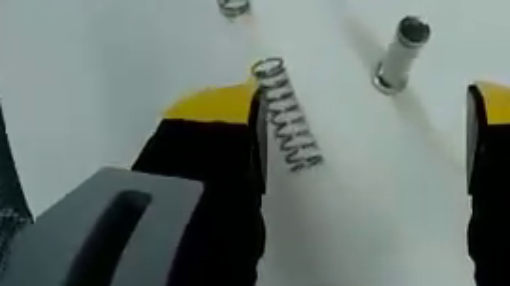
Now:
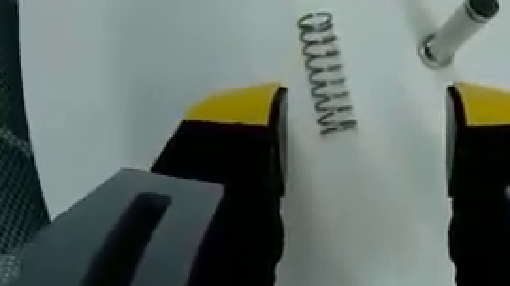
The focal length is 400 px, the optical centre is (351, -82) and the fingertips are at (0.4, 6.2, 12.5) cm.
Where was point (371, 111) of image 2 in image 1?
[334, 144]
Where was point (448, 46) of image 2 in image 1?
[399, 71]
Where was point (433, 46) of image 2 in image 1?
[385, 73]
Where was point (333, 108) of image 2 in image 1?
[296, 146]
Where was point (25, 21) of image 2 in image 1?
[5, 99]
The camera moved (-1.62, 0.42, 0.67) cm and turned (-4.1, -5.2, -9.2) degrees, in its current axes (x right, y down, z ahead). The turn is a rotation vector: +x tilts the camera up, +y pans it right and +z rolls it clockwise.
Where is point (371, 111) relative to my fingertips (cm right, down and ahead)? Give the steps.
Match in image 1: (334, 144)
Lens distortion: too large to triangulate
Depth by eye: about 15.3 cm
Right of the camera: about 0.9 cm
Down from the camera: about 8.1 cm
Offset = (right, down, depth) - fingertips = (0.9, 8.1, 15.3) - (0.4, 6.2, 12.5) = (0.5, 1.9, 2.8) cm
Between the fingers? no
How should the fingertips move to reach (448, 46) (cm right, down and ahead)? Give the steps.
Match in image 1: (399, 71)
Lens distortion: too large to triangulate
Depth by eye: about 15.1 cm
Right of the camera: about 3.9 cm
Down from the camera: about 5.1 cm
Offset = (right, down, depth) - fingertips = (3.9, 5.1, 15.1) - (0.4, 6.2, 12.5) = (3.5, -1.1, 2.6) cm
Between the fingers? no
